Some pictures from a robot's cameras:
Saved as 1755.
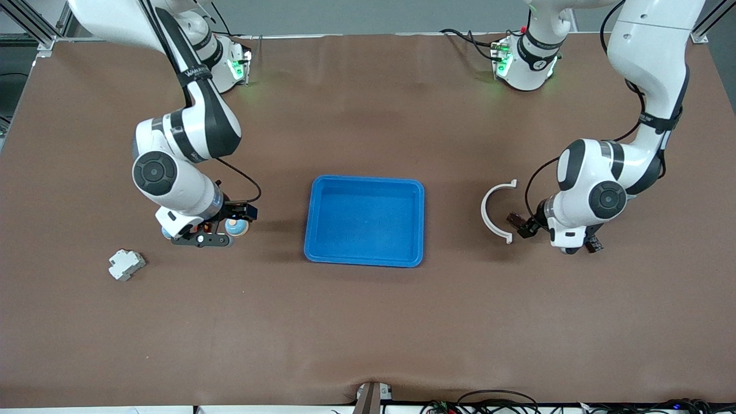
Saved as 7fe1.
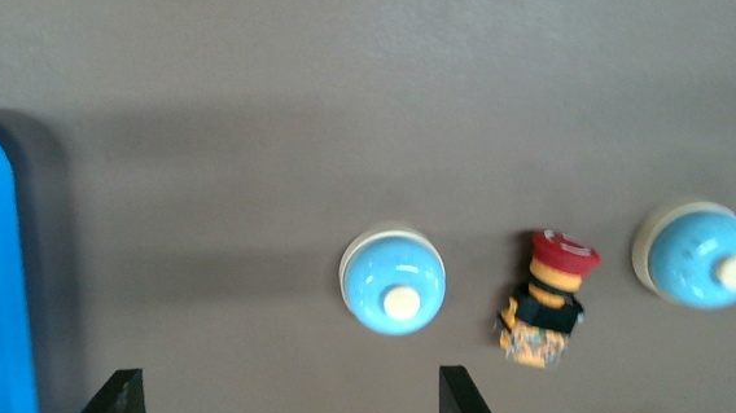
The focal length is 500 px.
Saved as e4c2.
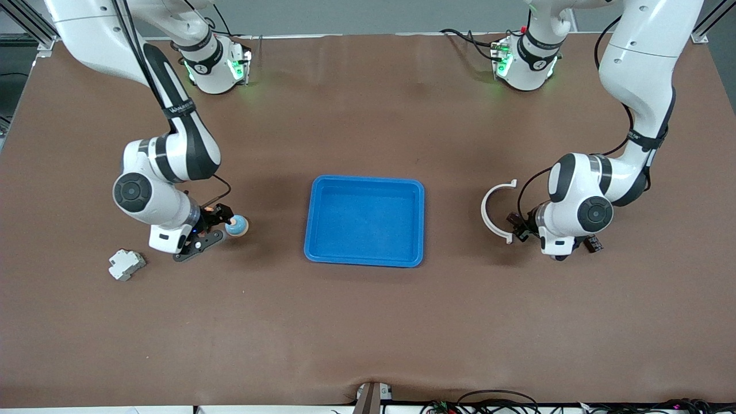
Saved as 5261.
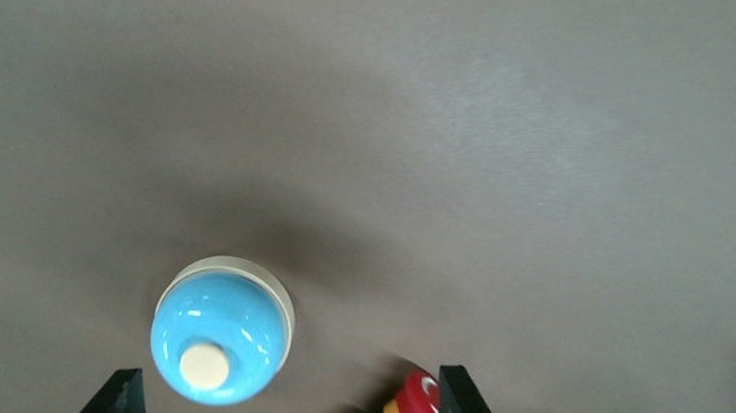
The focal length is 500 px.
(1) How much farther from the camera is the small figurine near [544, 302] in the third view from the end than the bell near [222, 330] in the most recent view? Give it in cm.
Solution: 9.4 centimeters
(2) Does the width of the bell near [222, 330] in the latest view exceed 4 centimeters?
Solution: yes
